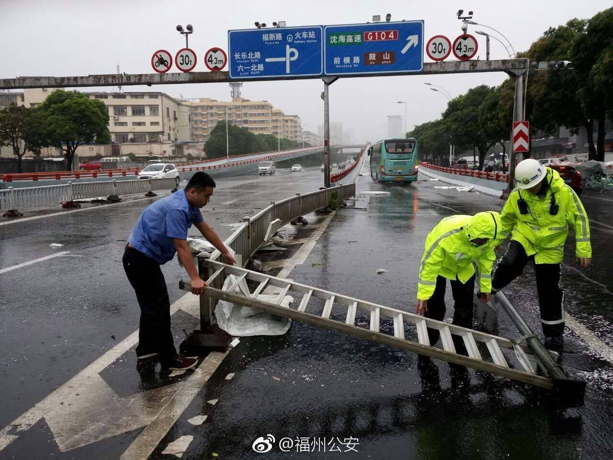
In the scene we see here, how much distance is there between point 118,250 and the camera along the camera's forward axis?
942 cm

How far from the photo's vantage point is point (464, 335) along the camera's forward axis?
412 cm

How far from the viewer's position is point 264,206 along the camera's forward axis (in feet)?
57.9

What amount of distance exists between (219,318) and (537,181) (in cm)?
329

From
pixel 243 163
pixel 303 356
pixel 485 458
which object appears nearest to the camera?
pixel 485 458

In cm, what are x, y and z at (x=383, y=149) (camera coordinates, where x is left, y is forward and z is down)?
(-536, 3447, -559)

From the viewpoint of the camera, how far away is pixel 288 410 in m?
3.43

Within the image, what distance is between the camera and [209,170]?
49.8 m

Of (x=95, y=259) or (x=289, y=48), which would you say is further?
(x=289, y=48)

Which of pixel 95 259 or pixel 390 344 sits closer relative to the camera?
pixel 390 344

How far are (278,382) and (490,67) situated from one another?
1855 cm

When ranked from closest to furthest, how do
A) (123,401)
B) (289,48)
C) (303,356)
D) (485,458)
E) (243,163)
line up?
(485,458)
(123,401)
(303,356)
(289,48)
(243,163)

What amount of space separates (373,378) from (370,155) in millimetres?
40269

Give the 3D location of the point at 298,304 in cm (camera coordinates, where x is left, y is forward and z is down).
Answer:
(10, 602, 90)

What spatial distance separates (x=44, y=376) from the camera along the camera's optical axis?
4.00 m

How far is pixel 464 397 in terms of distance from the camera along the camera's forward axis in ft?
11.9

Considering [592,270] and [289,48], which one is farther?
[289,48]

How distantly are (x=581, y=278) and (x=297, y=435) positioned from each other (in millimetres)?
5748

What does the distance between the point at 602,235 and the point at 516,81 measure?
35.2 ft

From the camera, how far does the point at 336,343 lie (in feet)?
15.4

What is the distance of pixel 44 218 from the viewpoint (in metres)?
14.2

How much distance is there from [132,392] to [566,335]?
13.3 feet

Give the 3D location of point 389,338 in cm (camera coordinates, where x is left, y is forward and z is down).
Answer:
(-66, 393, 86)
